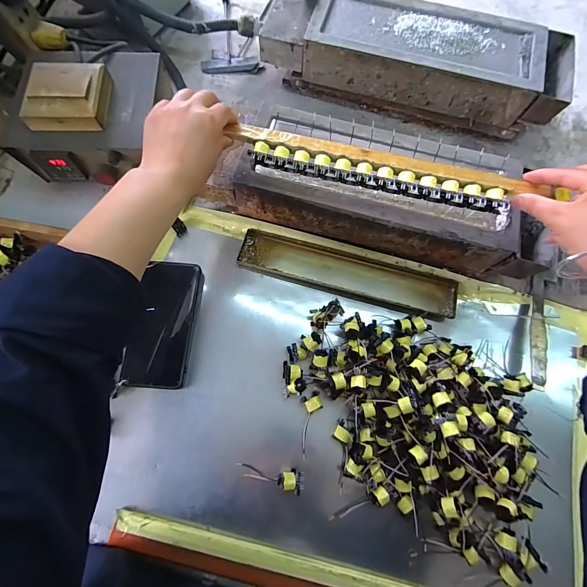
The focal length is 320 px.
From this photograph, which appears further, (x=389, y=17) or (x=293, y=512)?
(x=389, y=17)

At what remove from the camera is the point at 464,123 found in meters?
0.533

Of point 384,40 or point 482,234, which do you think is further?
point 384,40

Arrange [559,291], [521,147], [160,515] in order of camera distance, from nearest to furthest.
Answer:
[160,515] → [559,291] → [521,147]

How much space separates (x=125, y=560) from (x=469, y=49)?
764mm

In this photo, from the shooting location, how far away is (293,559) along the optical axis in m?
0.333

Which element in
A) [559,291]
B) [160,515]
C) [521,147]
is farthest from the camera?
[521,147]

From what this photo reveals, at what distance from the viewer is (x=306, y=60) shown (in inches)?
19.41

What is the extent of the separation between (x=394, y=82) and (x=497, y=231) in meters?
0.285

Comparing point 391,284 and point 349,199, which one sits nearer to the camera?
point 349,199

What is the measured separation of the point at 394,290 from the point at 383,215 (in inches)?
4.66

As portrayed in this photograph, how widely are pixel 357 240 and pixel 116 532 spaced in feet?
1.409

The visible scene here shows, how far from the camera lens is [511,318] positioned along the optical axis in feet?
1.467

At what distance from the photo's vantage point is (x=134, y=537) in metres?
0.336

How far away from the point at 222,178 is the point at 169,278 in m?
0.145

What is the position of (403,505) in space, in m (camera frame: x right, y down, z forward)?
(0.119, 0.231, 0.348)

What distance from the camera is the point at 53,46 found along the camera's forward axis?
0.463 meters

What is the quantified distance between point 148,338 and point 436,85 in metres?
0.538

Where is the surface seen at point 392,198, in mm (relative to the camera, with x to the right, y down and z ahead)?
(118, -113, 384)

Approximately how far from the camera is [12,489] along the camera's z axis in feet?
0.526

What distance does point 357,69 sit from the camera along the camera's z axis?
48.5 cm

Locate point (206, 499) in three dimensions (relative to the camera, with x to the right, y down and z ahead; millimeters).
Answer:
(-96, 229, 357)

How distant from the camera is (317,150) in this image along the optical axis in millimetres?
350
